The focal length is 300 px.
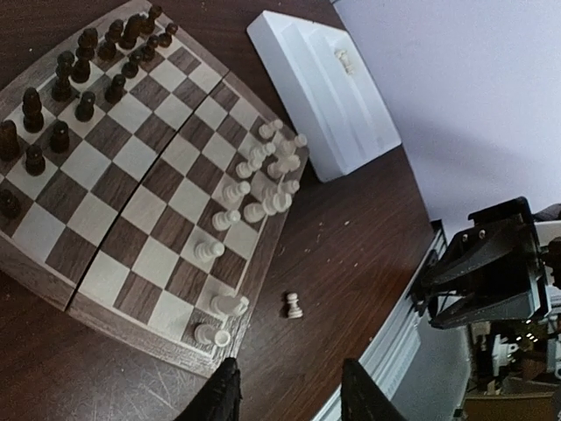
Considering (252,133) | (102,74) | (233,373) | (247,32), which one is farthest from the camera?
(247,32)

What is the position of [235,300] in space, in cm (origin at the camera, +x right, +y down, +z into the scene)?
(-4.0, 6.1, 21.5)

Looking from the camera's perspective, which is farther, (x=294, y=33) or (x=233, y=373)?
(x=294, y=33)

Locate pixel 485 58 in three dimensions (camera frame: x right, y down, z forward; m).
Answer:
(0.469, -0.384, 0.526)

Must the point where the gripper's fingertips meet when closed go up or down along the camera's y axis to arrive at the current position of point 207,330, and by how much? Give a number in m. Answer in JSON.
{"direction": "down", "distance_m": 0.033}

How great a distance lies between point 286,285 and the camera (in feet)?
1.072

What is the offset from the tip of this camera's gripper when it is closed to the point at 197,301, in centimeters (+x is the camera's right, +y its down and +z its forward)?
(-7.5, 1.3, 13.2)

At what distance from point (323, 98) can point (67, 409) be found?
0.510 m

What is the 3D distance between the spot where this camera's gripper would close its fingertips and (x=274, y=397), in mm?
233

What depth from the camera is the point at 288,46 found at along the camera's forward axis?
1.430ft

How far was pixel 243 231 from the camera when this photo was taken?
10.75 inches

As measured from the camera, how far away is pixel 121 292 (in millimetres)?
184

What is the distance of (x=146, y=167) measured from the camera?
21.8cm

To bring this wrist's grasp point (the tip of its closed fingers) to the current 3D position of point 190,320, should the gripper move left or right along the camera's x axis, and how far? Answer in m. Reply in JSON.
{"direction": "left", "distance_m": 0.079}

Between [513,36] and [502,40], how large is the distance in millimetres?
30

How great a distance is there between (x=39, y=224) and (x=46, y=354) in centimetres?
9.6

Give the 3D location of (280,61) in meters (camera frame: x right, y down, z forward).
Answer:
(-0.011, -0.215, 0.366)

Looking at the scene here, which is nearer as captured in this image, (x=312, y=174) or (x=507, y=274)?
(x=507, y=274)

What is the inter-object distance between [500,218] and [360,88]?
1.500 feet

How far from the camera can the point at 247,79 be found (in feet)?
1.172

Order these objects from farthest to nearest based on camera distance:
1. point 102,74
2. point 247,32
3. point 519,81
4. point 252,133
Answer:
1. point 519,81
2. point 247,32
3. point 252,133
4. point 102,74

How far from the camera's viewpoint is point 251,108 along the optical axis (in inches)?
12.36

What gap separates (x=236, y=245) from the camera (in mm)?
264

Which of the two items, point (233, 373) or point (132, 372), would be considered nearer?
point (233, 373)

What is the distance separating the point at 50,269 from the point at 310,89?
425mm

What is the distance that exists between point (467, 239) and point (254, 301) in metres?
0.197

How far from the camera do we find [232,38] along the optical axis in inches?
13.99
